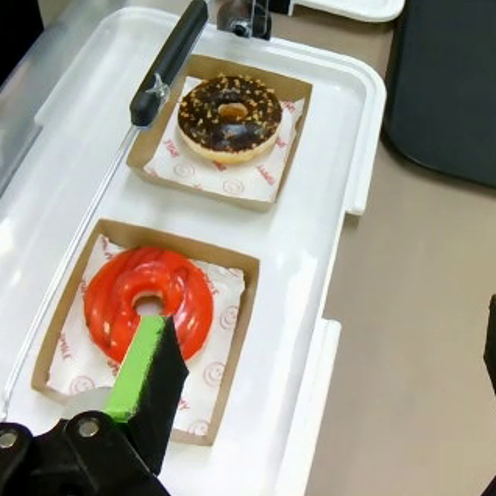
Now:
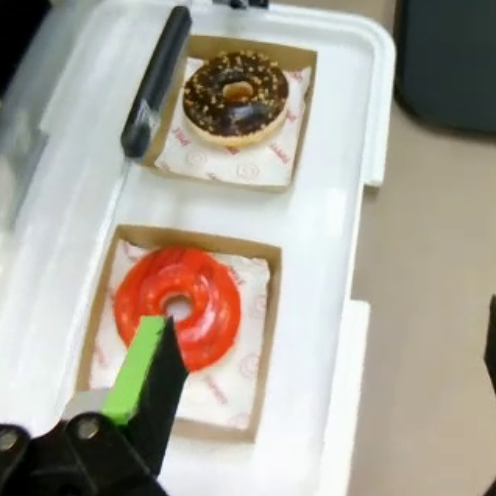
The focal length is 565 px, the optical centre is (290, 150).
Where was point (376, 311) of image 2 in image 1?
[347, 331]
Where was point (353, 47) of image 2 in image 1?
[346, 86]
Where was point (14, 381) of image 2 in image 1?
out of view
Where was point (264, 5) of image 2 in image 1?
[266, 37]
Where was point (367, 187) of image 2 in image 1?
[348, 215]
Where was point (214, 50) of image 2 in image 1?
[214, 71]
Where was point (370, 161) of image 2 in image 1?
[353, 191]
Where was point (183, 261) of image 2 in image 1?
[161, 260]
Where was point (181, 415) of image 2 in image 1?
hidden
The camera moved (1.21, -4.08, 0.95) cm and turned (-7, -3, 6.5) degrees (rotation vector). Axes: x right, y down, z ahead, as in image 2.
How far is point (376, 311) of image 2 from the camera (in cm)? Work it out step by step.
Same point in image 1: (347, 331)
Lens distortion: too large to triangulate
Estimated depth ~ 42.4 cm
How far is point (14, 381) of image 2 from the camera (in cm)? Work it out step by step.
Same point in image 1: out of view, so can't triangulate
Estimated depth ~ 38.4 cm
